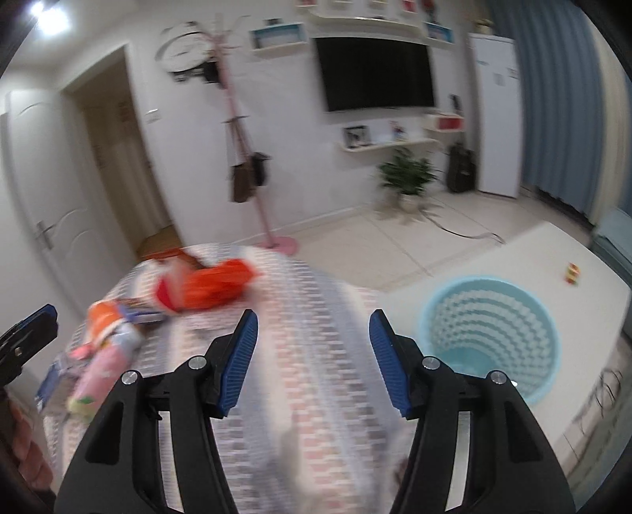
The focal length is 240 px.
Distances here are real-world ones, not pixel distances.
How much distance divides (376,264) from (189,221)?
146.8 centimetres

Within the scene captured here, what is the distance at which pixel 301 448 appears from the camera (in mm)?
164

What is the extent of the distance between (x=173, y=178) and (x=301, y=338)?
1.820 metres

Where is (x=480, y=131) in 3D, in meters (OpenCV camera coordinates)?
(1.618, -1.243, 1.754)

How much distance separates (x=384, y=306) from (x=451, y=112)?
97.66 inches

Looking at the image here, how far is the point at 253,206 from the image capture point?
73.03 inches

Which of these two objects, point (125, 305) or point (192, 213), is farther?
point (192, 213)

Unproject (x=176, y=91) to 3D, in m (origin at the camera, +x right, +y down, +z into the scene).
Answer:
(-1.002, -1.188, 1.226)

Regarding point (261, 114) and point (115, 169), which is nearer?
point (261, 114)

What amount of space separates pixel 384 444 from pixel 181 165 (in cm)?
193.7

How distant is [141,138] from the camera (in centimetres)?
234.3

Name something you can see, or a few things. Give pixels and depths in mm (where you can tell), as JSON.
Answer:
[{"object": "pale blue perforated plastic basket", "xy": [489, 335], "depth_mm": 410}, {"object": "orange-and-white packet", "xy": [107, 320]}, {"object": "pink patterned pouch", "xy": [98, 375]}, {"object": "crumpled red-orange plastic wrapper", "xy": [210, 288], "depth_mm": 275}, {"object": "checked pastel cloth", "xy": [300, 356], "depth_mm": 246}]

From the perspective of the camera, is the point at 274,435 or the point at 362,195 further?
the point at 362,195

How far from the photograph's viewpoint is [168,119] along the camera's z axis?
132.0 cm

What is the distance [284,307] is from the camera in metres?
0.310

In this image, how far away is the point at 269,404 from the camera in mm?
205

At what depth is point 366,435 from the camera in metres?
0.164

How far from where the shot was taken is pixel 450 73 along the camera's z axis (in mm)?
1610
